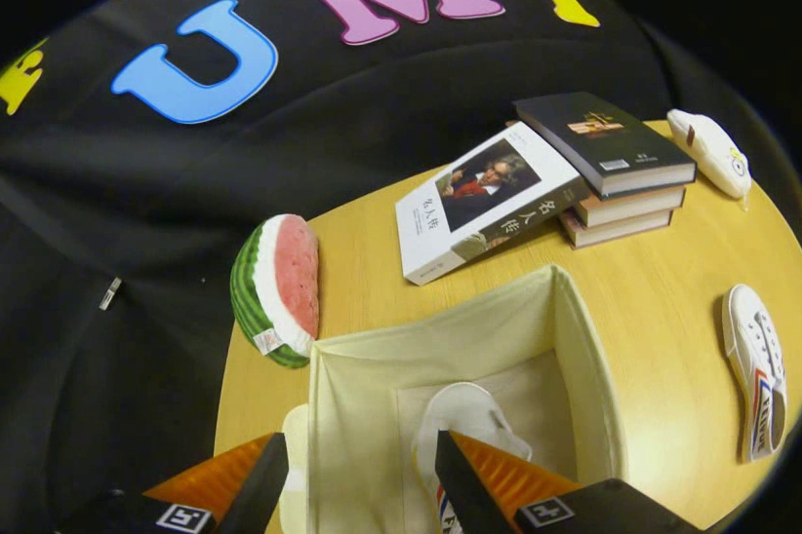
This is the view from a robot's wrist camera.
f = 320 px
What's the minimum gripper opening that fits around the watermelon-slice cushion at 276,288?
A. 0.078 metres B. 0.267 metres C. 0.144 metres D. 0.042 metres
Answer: C. 0.144 metres
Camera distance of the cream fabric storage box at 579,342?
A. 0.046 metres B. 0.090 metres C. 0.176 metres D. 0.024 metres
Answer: C. 0.176 metres
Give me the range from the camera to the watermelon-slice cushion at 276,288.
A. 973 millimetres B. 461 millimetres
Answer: B. 461 millimetres
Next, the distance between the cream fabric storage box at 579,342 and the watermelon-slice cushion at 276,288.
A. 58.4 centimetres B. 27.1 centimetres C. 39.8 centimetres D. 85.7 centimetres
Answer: C. 39.8 centimetres
